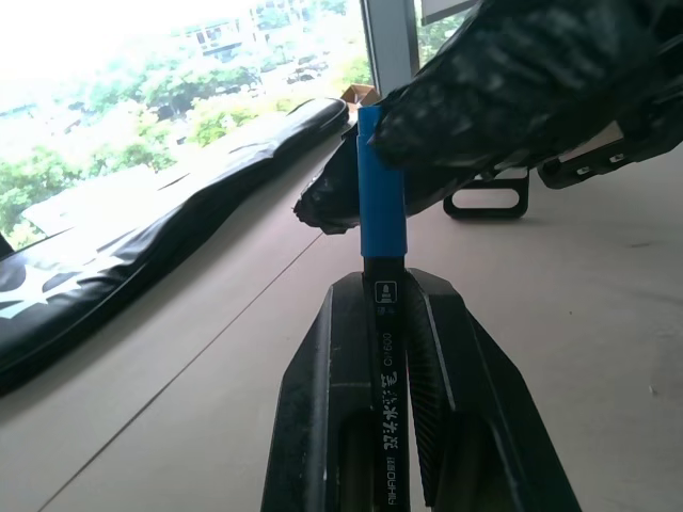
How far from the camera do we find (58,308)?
1.138 feet

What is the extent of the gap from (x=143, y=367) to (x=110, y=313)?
0.342 feet

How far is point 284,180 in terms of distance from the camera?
55.2 cm

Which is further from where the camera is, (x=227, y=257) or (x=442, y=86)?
(x=227, y=257)

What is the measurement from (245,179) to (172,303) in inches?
8.85

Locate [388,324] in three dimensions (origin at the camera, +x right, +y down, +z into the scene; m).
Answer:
(0.010, 0.014, 0.089)

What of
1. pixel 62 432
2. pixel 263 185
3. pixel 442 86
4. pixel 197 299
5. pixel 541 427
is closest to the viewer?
pixel 541 427

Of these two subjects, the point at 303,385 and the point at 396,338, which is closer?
the point at 303,385

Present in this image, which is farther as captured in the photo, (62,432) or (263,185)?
(263,185)

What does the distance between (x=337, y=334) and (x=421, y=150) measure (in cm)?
4.4

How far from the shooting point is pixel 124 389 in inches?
10.74

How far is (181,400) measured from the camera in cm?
25.5

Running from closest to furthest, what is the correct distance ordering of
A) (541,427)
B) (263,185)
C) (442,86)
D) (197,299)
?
(541,427)
(442,86)
(197,299)
(263,185)

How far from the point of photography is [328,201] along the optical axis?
11.1 cm

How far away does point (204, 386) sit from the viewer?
10.33 inches

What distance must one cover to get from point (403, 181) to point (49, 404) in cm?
30.2

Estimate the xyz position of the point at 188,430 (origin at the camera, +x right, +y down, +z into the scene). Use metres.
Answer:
(-0.087, 0.097, 0.236)

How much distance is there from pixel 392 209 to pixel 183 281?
33.1 centimetres

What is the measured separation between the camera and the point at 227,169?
55.2 centimetres

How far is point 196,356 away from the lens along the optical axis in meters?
0.287

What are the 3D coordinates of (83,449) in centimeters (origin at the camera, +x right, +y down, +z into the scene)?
(-14.8, 10.9, 23.7)

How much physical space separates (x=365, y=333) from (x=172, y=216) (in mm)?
403

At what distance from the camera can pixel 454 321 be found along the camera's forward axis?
7.2 centimetres
